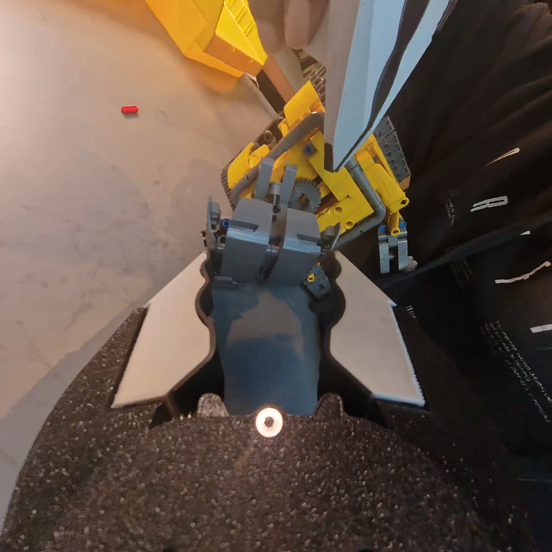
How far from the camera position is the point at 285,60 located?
68.5 centimetres

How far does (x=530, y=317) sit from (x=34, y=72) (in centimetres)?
36.0

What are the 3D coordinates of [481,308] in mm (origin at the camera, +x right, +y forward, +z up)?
(166, 187, -26)

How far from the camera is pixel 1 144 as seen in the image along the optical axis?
0.111 m

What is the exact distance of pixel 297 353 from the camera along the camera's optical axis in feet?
0.727

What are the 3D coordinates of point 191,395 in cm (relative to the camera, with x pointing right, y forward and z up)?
(-2.4, 6.5, -3.4)

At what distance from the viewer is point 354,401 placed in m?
0.068

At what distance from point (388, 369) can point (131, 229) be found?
156 millimetres

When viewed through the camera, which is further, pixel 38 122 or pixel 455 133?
pixel 455 133

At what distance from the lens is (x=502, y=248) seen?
19.3 cm

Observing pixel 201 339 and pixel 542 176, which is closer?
pixel 201 339

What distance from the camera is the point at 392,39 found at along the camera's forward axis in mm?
86

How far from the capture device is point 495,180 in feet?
0.698

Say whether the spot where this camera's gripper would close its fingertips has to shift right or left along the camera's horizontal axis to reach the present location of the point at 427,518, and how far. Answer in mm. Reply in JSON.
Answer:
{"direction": "right", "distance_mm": 26}

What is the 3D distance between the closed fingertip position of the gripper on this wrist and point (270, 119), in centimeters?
48.7

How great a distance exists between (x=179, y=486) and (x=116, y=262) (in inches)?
4.73

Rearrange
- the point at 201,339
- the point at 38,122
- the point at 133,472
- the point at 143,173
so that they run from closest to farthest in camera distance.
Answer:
the point at 133,472 → the point at 201,339 → the point at 38,122 → the point at 143,173

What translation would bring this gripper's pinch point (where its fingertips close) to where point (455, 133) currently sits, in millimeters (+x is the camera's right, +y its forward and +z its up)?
(203, 110, 147)

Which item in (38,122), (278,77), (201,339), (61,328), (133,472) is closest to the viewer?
(133,472)

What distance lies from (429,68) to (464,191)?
0.159 m

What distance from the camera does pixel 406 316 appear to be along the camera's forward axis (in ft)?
0.286

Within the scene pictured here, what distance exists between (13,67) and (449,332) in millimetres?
350

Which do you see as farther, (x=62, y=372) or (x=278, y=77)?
(x=278, y=77)

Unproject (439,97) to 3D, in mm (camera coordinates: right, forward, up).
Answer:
(189, 268, 207)

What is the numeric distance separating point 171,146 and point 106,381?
0.692ft

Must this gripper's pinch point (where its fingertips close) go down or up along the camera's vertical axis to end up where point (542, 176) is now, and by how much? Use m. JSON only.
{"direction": "up", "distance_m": 0.069}

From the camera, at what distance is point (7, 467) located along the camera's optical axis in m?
0.075
